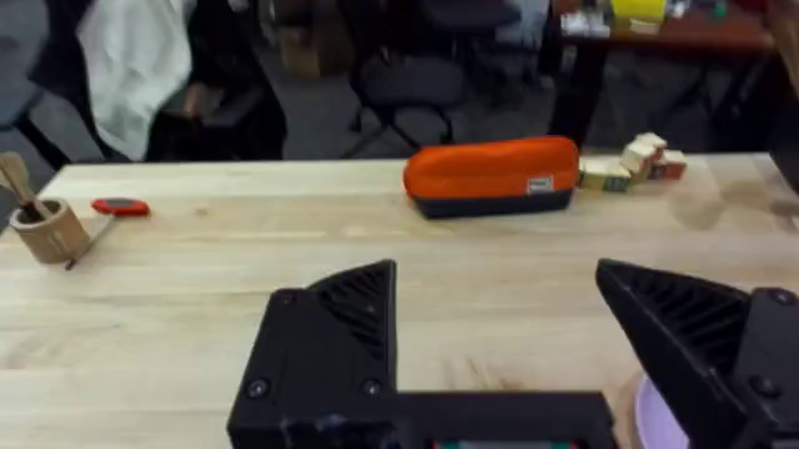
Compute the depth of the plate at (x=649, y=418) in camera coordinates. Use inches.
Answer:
15.1in
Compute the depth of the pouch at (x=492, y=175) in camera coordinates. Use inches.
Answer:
23.0in
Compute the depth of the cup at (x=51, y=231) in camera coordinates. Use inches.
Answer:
19.4in
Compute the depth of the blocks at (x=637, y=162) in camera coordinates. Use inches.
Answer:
23.7in
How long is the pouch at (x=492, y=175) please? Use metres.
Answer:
0.226m
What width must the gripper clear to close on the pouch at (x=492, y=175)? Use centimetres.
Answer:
9.0cm
